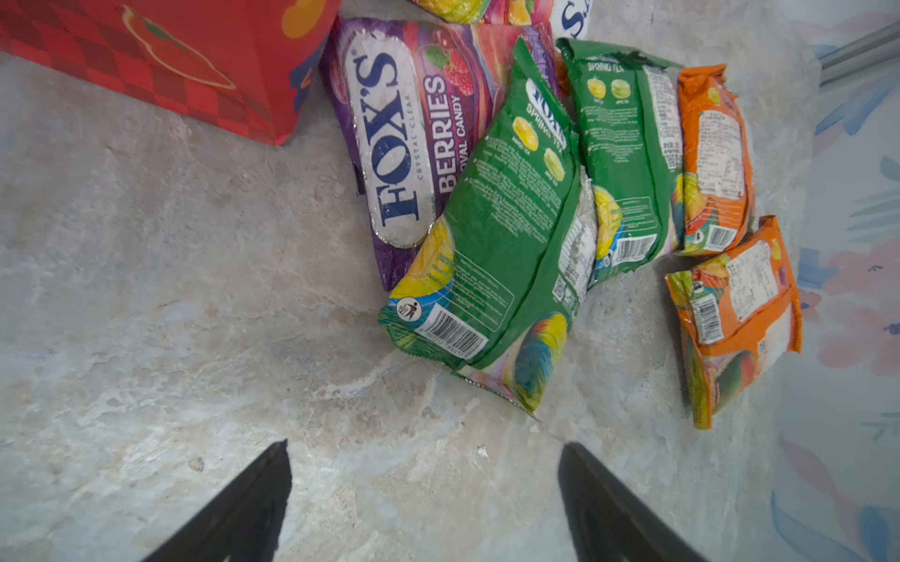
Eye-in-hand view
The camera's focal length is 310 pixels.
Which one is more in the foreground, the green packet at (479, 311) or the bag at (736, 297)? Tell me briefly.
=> Going with the green packet.
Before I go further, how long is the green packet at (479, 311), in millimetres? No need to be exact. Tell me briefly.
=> It comes to about 157 millimetres.
